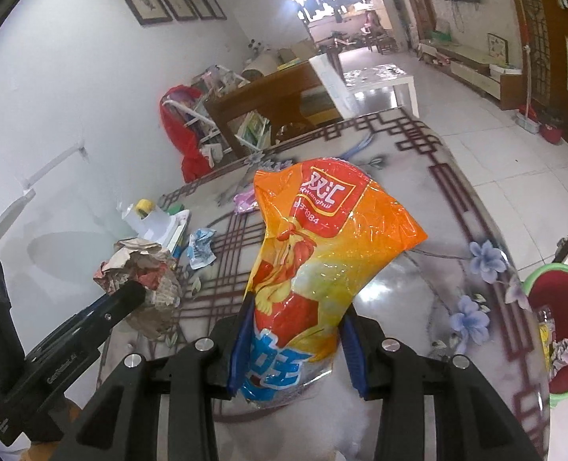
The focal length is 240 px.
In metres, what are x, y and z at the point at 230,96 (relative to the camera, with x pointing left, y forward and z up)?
(0.155, 0.608, 0.381)

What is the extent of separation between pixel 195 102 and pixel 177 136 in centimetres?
21.6

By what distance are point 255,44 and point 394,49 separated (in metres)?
2.654

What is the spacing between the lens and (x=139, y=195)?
2.565ft

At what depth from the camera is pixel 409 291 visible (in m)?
0.270

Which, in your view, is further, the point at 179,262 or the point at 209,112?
the point at 209,112

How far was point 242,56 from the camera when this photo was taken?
90.08 inches

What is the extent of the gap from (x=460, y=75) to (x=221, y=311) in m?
3.119

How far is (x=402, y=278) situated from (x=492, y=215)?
3.777ft

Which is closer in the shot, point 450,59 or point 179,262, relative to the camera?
point 179,262

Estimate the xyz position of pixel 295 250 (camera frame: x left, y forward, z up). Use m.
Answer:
(-0.005, 0.106, -0.009)

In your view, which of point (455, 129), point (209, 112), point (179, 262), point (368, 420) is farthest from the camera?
point (455, 129)

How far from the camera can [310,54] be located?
8.382 ft

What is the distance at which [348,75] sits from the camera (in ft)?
5.831

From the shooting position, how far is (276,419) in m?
0.234

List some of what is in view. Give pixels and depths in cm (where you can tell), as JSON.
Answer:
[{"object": "red bin", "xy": [557, 329]}, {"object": "counter", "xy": [434, 282], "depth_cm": 25.9}, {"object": "orange bag", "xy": [327, 250], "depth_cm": 10.1}]

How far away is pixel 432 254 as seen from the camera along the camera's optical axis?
282 millimetres

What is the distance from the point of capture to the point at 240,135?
1.110 metres
